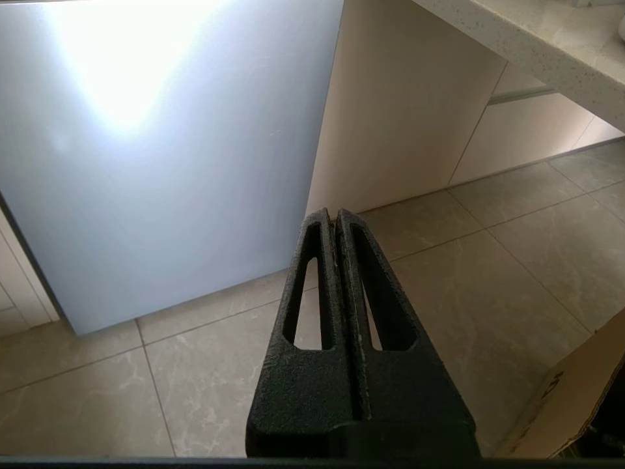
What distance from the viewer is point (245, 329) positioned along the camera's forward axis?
113.9cm

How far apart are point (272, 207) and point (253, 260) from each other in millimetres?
191

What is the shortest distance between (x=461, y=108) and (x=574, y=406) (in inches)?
32.66

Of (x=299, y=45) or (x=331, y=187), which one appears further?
(x=331, y=187)

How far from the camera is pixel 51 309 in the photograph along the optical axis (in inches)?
40.55

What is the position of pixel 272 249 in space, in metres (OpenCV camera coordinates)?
(-0.111, 0.038, 1.154)

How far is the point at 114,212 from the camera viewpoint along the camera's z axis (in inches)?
32.28

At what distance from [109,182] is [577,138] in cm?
178.4

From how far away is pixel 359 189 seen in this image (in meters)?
1.298

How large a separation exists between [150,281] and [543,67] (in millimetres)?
887

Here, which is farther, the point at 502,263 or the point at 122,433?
the point at 502,263

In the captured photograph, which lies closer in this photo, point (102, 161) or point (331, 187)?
point (102, 161)

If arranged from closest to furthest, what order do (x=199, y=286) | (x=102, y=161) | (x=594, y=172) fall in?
(x=102, y=161) < (x=199, y=286) < (x=594, y=172)

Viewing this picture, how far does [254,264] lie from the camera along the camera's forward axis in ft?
3.822

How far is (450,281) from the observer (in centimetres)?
135.3

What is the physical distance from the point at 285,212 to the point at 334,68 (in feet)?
1.180

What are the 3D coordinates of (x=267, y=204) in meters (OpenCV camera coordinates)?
(-0.111, -0.073, 1.020)

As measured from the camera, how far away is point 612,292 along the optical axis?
1.426 metres

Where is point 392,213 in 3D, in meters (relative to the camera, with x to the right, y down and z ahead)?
(0.280, -0.077, 1.515)

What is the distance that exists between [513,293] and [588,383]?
540 millimetres

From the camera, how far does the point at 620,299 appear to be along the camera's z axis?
1413 millimetres

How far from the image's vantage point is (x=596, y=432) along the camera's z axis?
3.600 feet

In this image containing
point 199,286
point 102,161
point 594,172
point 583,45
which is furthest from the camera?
point 594,172
